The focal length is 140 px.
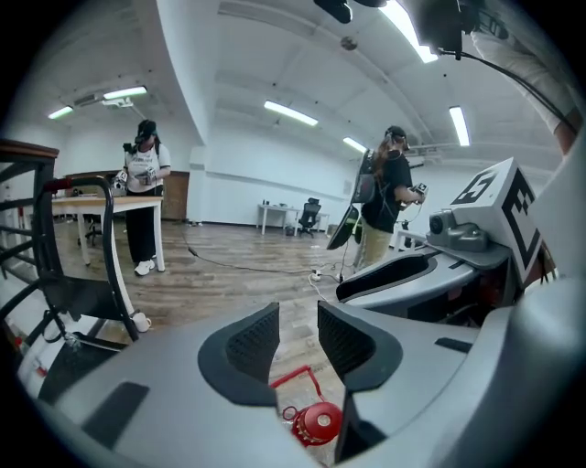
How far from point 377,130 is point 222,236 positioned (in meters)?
4.84

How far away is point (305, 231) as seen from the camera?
4.29 meters

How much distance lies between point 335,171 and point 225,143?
3756mm

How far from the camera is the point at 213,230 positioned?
2.97 m

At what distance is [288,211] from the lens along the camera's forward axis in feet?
14.90

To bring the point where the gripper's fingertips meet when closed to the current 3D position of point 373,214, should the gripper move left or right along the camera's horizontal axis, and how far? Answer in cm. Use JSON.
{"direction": "right", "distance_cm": 54.2}

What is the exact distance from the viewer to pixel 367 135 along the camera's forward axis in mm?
3417

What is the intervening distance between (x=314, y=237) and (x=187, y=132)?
4.74 m

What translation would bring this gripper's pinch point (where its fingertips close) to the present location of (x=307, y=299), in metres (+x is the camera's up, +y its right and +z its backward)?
(-0.542, 0.068, -1.088)

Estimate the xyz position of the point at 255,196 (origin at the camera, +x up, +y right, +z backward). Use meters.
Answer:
(1.127, -1.286, -3.975)

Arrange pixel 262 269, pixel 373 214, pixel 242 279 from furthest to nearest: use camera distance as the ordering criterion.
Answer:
pixel 262 269 > pixel 242 279 > pixel 373 214

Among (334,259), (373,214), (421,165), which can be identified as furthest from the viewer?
(421,165)

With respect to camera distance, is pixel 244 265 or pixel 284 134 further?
pixel 284 134

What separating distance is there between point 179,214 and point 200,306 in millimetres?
3678

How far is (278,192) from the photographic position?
4.23m

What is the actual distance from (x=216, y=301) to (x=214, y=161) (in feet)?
12.32

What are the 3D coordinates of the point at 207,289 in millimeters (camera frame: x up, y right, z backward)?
(-484, -805, -1046)

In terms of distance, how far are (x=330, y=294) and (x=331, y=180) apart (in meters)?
4.48

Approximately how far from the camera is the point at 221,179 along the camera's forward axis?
3437 mm

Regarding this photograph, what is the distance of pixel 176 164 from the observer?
276.2 cm

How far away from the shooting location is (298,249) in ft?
8.84

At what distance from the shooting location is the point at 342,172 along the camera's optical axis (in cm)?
495.2

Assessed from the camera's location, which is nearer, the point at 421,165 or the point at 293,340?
the point at 293,340

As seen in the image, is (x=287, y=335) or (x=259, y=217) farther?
(x=259, y=217)

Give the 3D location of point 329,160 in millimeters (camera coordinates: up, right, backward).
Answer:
(2673, 1086, -4584)

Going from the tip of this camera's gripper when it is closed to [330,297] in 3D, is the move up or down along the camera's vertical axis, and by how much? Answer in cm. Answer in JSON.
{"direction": "down", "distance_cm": 56.4}

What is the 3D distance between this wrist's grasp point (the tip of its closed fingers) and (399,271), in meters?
0.10
